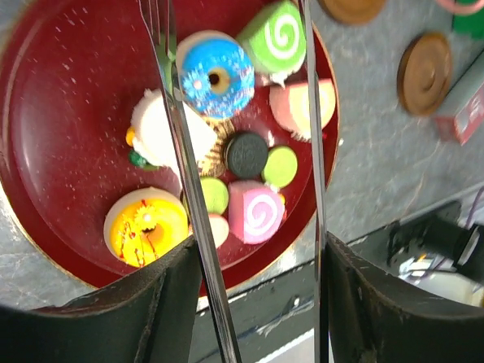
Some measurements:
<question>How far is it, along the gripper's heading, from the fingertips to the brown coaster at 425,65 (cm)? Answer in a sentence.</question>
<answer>The forward distance from the fingertips along the gripper's pointing direction to the brown coaster at 425,65 is 33 cm.</answer>
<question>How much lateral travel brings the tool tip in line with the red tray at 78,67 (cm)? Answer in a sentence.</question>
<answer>The side offset from the fingertips to the red tray at 78,67 works out to 13 cm left.</answer>
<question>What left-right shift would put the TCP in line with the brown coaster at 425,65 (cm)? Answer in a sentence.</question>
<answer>Measured sideways from the fingers, the position of the brown coaster at 425,65 is 22 cm right.</answer>
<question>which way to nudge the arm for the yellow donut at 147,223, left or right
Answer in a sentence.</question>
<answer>To grasp the yellow donut at 147,223, the jaws have to slide left.</answer>
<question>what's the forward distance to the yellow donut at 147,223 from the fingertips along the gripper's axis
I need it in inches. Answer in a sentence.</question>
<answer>The along-axis distance from the fingertips to the yellow donut at 147,223 works out to 3 in.</answer>
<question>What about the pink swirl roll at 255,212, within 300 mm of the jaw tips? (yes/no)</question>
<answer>Yes</answer>
